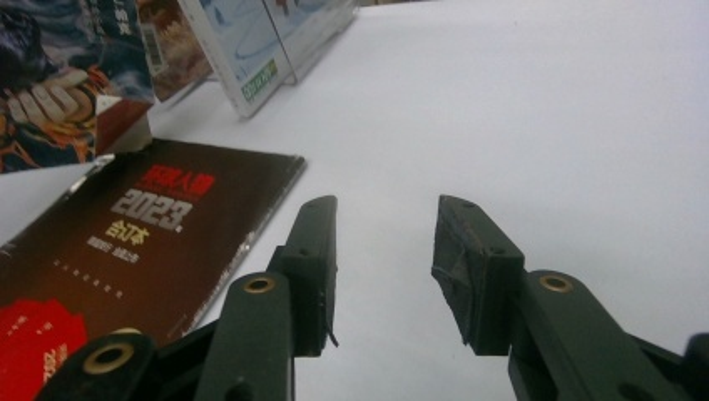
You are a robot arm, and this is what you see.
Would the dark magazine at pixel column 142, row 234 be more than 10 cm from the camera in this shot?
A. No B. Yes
B. Yes
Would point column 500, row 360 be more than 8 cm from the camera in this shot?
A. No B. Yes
B. Yes
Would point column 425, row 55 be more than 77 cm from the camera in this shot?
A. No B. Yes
A. No
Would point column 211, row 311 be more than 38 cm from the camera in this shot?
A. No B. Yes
A. No
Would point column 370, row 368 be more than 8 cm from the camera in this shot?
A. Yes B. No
A. Yes
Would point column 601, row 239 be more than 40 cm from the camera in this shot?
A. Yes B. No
B. No
